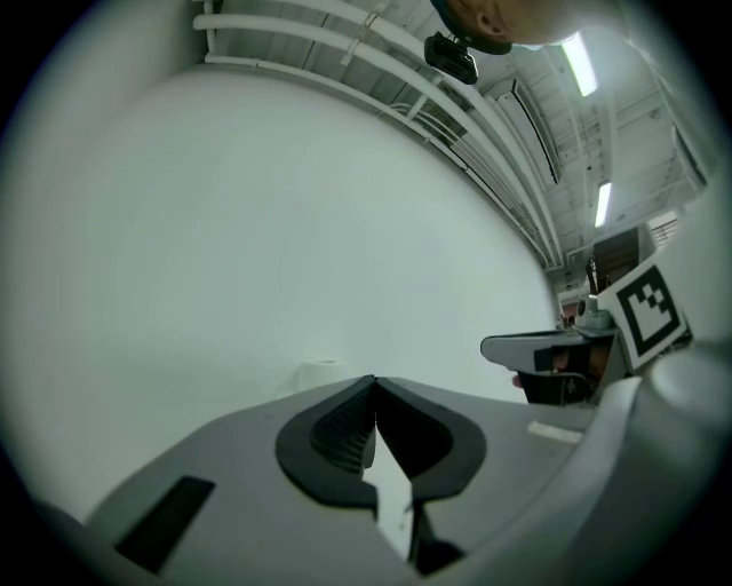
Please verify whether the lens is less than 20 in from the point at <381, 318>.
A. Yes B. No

A

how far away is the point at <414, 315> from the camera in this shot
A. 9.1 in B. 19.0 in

B

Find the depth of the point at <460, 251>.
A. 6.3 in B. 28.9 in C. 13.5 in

B

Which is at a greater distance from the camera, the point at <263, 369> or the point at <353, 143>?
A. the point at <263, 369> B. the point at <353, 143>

B

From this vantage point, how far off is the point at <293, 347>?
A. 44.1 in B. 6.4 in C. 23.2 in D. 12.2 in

D

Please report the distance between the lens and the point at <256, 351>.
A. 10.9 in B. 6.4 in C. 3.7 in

A

